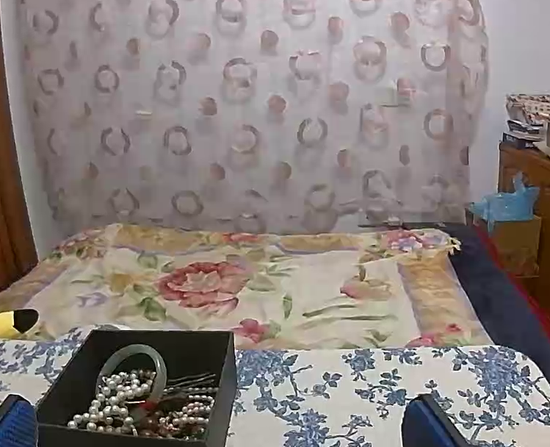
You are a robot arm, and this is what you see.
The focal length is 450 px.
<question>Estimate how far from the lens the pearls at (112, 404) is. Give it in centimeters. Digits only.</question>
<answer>32.0</answer>
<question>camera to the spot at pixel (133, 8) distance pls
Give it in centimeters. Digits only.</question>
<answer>198.2</answer>
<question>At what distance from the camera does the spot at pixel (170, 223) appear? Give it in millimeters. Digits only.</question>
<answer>2299</answer>
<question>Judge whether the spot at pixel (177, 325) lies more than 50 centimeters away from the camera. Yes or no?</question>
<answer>yes</answer>
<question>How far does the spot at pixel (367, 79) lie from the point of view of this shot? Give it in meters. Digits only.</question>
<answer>2.055</answer>
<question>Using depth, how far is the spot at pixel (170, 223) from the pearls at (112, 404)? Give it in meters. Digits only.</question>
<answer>2.026</answer>
